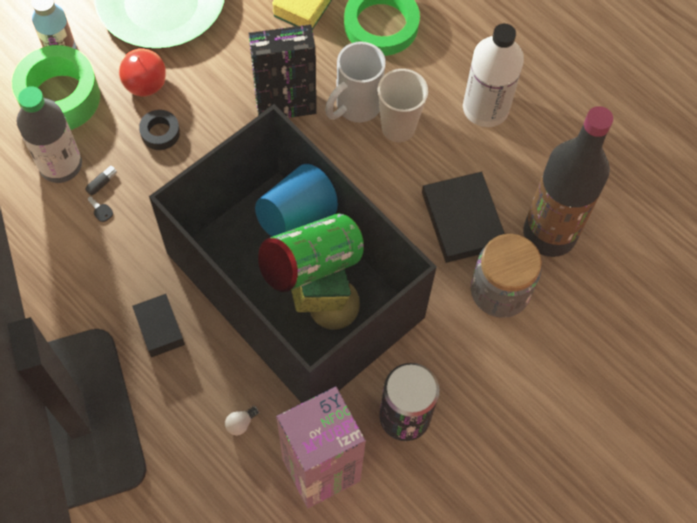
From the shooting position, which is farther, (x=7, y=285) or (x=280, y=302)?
(x=280, y=302)

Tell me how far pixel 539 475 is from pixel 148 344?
1.718ft

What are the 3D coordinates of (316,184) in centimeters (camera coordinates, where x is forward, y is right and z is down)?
(137.7, -4.0, -9.6)

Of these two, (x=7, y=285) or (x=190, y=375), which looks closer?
(x=7, y=285)

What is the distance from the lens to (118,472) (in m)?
1.37

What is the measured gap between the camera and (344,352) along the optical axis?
1.30 meters

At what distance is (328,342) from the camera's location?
4.751 ft

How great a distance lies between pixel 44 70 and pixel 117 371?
1.545 feet

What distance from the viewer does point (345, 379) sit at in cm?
140.3

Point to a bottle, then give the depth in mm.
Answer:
[493,78], 1476 mm

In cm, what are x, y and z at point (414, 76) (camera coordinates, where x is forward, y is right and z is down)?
(151.0, 9.0, -25.4)

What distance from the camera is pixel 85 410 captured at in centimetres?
138.9

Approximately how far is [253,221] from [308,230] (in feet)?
0.76

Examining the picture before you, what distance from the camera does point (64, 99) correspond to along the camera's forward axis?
1.54 metres

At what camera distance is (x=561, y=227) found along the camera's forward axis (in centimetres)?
142.5

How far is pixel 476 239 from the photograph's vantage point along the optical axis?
1.49 meters

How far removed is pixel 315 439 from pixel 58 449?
37.5cm

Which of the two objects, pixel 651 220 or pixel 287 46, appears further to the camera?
pixel 651 220
